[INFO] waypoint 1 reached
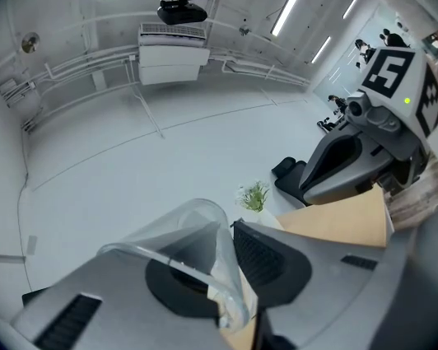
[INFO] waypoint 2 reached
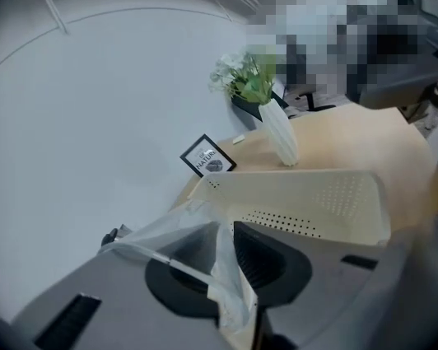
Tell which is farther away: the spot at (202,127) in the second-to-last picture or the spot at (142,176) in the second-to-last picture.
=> the spot at (202,127) in the second-to-last picture
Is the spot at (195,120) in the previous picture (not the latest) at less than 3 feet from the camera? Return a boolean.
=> false
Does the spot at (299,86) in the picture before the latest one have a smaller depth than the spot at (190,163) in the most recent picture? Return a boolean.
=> false
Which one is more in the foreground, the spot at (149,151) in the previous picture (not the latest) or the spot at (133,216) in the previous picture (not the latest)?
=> the spot at (133,216) in the previous picture (not the latest)
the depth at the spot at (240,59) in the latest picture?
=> 0.7 feet
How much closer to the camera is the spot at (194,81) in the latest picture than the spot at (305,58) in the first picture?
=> 5.3 feet
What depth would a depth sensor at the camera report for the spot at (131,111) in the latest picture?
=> 1.7 feet
